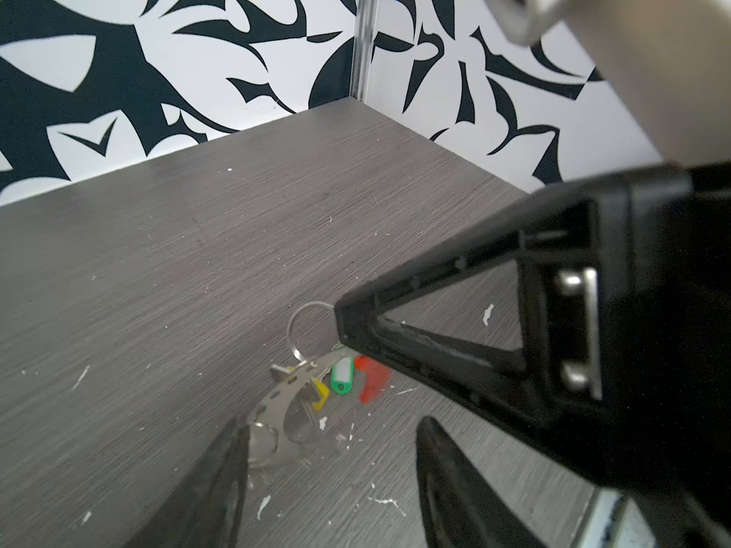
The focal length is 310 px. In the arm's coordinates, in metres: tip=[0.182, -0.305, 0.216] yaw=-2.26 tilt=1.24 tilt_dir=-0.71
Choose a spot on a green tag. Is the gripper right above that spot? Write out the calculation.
Green tag: at (338, 377)
Going straight down, the gripper lands at: (309, 526)
Offset right in the image: about 0.026 m
Offset up in the image: about 0.110 m
Image right, in the arm's axes = (cos(yaw), sin(yaw)) = (cos(-2.26), sin(-2.26)) = (-0.636, -0.772)
Image up, in the arm's axes = (-sin(yaw), cos(yaw)) = (0.772, -0.636)
Move = offset right * image right + offset up * image up = 0.026 * (-0.636, -0.772) + 0.110 * (0.772, -0.636) = (0.068, -0.090) m
New position = tip + move = (0.182, -0.305) + (0.068, -0.090) = (0.250, -0.395) m
Length of the move = sqrt(0.068^2 + (-0.090)^2) = 0.113 m
Lined up (within 0.02 m)? 0.113 >= 0.02, so no
